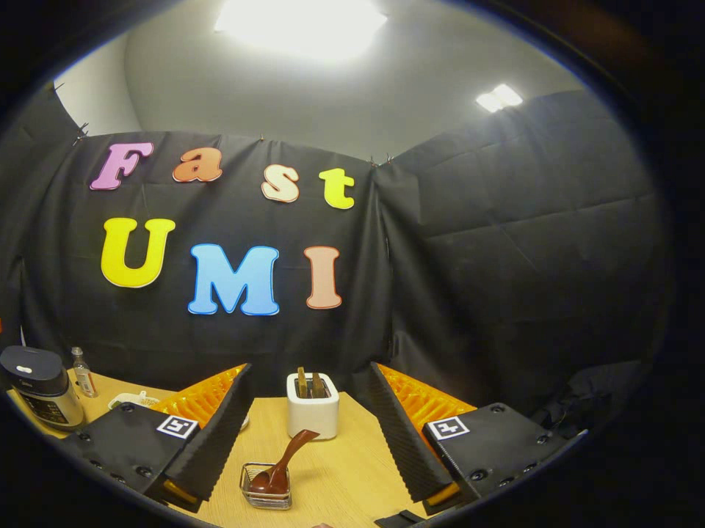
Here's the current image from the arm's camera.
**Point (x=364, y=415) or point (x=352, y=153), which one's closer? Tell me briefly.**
Point (x=364, y=415).

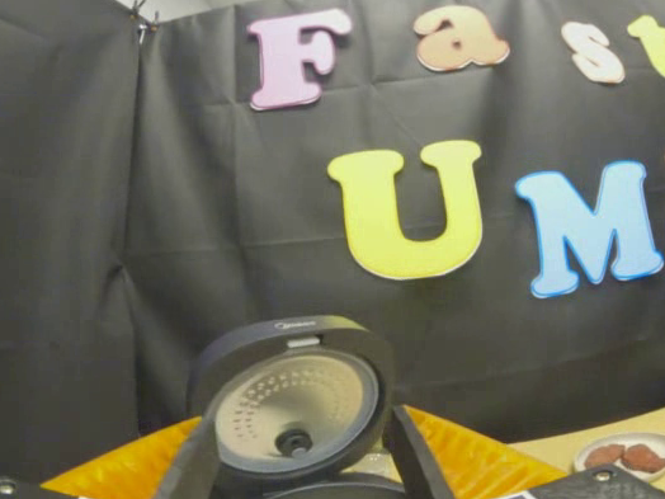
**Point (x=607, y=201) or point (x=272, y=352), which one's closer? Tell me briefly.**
Point (x=272, y=352).

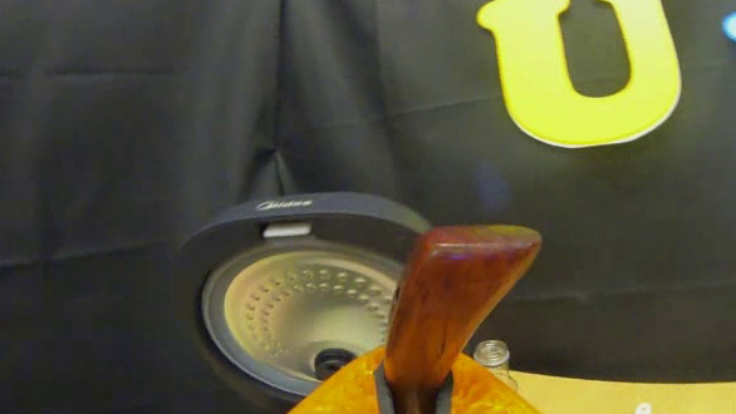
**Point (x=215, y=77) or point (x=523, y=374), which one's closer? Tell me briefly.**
Point (x=523, y=374).

